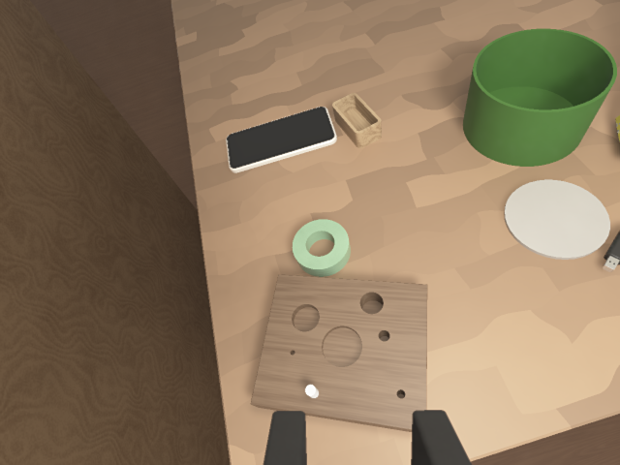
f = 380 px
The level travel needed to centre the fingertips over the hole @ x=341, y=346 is 9.1 cm.
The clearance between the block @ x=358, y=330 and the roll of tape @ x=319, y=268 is 1.0 cm.
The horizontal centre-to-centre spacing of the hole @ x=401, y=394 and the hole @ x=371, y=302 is 8.3 cm.
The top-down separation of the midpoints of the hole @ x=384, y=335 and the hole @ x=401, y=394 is 5.0 cm.
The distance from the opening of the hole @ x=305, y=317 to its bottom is 0.9 cm.
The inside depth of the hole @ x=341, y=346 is 0.6 cm.
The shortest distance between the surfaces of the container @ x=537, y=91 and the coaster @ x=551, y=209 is 2.3 cm.
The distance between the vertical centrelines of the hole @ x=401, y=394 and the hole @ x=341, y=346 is 6.4 cm.
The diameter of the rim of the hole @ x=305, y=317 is 2.7 cm.
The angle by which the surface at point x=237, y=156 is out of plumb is 90 deg.
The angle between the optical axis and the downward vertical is 33 deg.
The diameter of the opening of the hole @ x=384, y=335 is 1.0 cm.
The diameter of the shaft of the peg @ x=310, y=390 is 0.9 cm.
